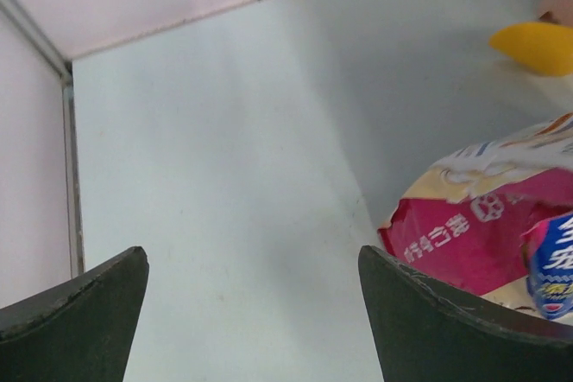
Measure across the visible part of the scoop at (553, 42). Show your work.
Real size: about 6.1 cm
Edge pixels: (551, 75), (555, 23)
Apparent size = sqrt((555 - 551)^2 + (75 - 23)^2) = 52 px
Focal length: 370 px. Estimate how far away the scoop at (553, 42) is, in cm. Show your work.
Depth = focal length * real size / apparent size = 370 * 6.1 / 52 = 43.4 cm
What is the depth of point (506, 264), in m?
0.263
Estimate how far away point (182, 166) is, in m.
0.529
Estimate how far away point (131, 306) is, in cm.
13.0
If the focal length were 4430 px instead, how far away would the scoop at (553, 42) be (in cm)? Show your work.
Depth = focal length * real size / apparent size = 4430 * 6.1 / 52 = 519.7 cm
